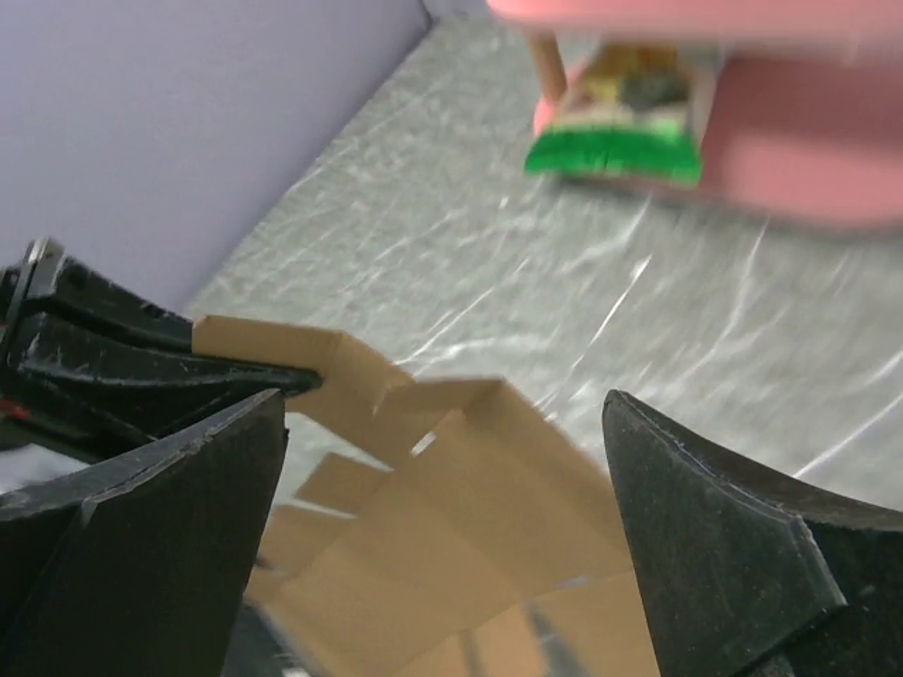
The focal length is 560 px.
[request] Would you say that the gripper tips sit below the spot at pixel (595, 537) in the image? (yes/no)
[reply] no
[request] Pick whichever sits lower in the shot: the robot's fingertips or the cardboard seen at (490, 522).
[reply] the cardboard seen at (490, 522)
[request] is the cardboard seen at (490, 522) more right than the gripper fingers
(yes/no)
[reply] yes
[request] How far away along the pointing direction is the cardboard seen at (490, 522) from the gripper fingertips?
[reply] 0.044 m
